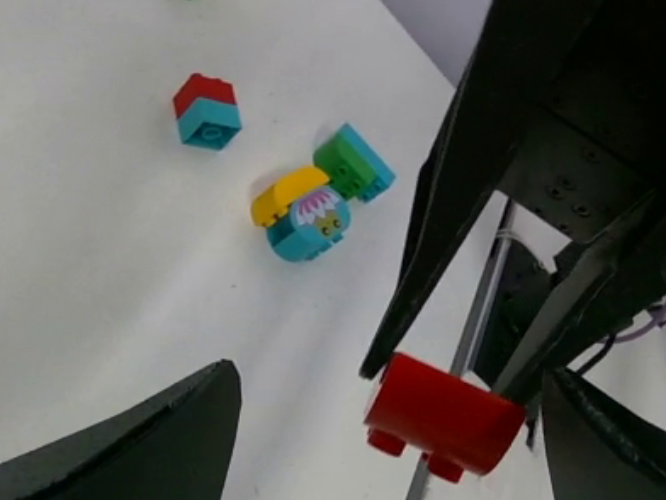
The lateral shift required before the jaws line up with the yellow brick at x=274, y=201 is 9.7 centimeters left.
Looking down the gripper's axis, the fingertips are behind the yellow brick at x=274, y=201 by 27.1 centimeters.
